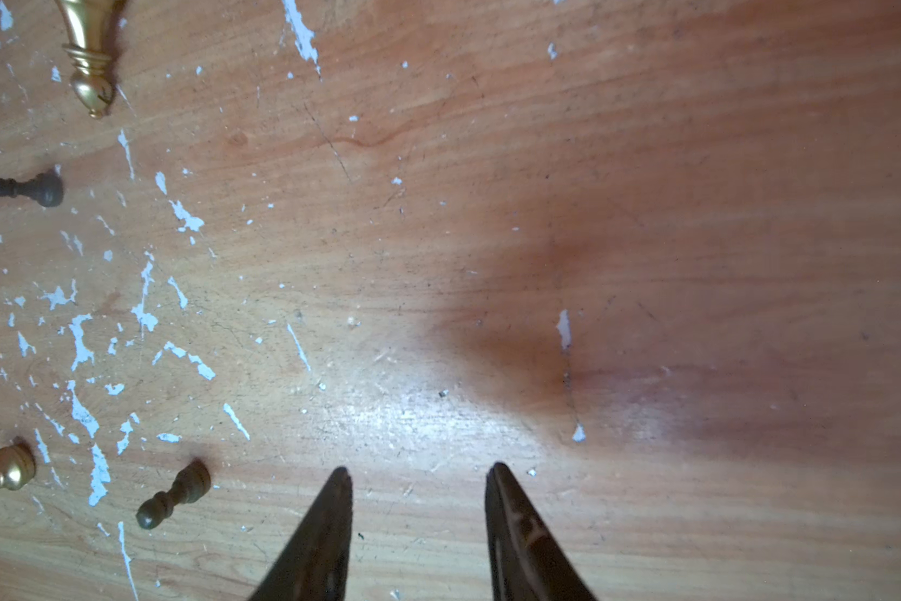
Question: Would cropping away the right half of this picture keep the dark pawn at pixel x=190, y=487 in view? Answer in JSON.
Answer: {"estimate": "yes"}

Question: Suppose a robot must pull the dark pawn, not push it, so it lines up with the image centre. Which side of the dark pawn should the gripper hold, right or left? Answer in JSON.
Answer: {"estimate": "right"}

